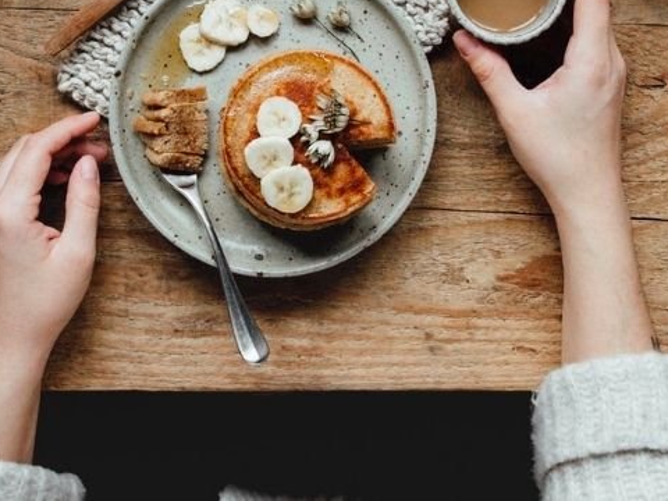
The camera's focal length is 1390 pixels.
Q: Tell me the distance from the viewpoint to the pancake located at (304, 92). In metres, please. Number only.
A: 0.900
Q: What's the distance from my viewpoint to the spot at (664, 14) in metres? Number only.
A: 0.968
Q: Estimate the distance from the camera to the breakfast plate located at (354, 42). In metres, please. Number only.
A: 0.944
